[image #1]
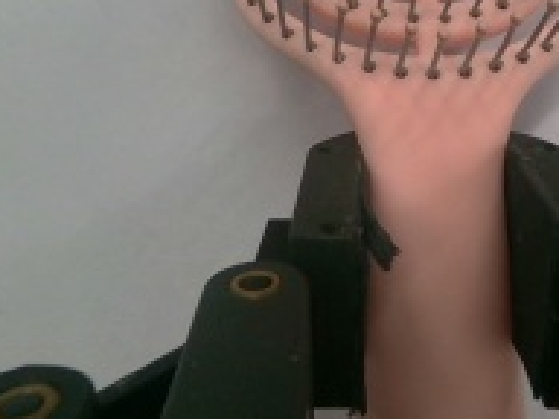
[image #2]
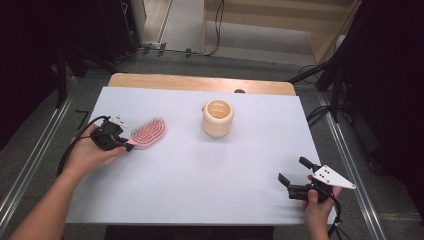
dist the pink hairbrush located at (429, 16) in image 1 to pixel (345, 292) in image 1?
4.0 cm.
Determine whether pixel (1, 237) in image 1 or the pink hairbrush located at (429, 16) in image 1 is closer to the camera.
The pink hairbrush located at (429, 16) in image 1.
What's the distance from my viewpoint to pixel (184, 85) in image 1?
13.0 cm.
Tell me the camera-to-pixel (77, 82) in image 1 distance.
13.3 cm.
